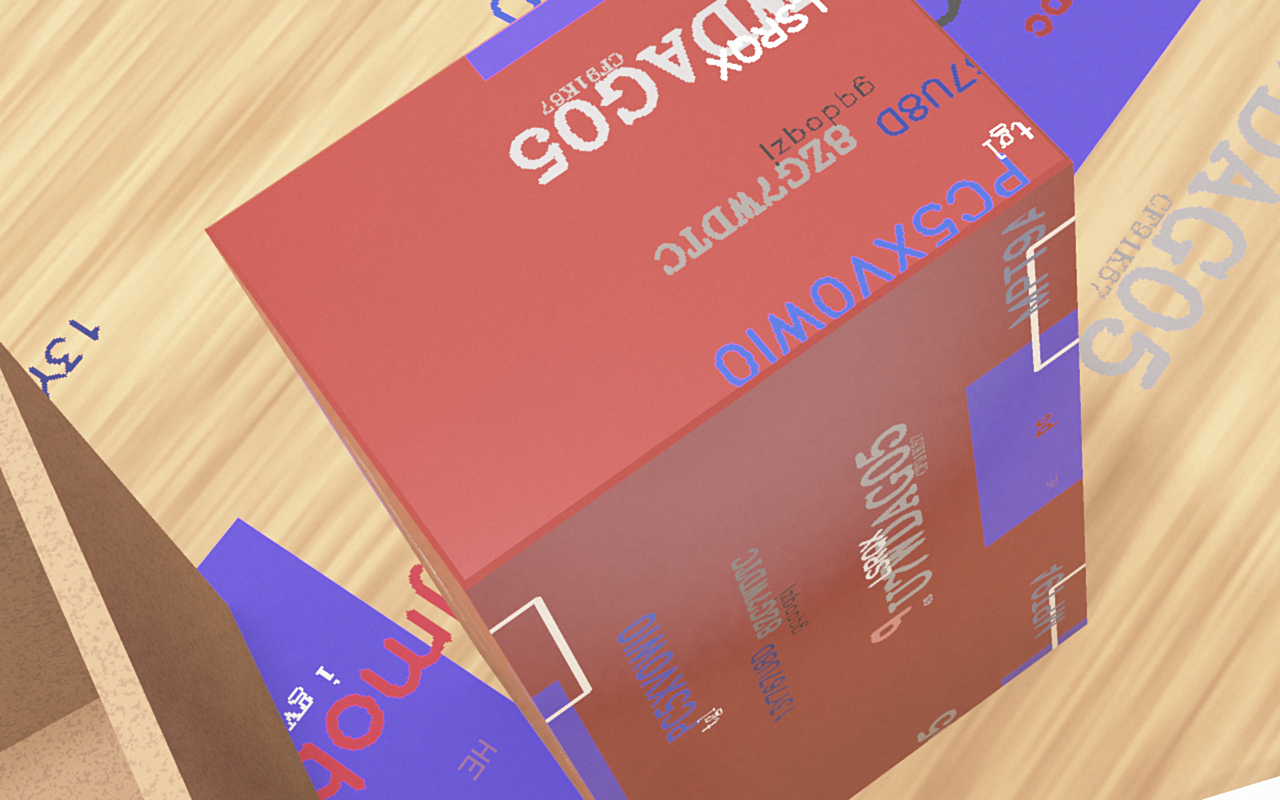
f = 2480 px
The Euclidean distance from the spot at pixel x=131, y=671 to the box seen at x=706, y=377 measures 10 cm.
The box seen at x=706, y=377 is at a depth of 30 cm.
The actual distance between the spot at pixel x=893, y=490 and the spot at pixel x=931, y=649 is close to 7 cm.
